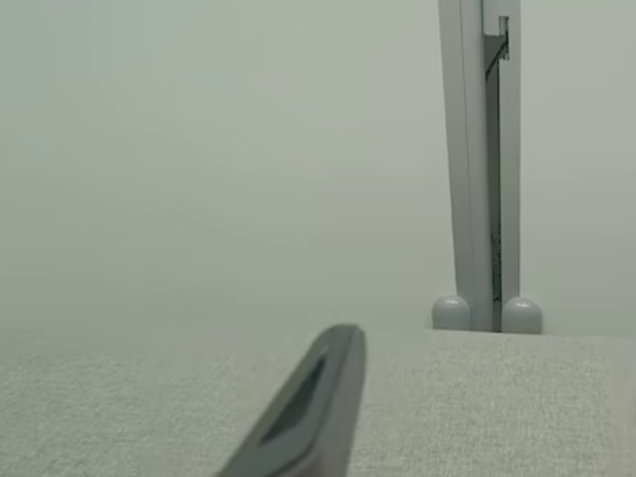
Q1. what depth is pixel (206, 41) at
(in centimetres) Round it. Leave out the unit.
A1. 69

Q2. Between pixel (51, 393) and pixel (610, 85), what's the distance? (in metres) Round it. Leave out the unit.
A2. 0.46

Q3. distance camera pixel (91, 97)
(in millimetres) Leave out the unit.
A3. 745

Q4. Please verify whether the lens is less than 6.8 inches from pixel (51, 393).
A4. No

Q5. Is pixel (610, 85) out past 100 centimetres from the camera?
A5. No

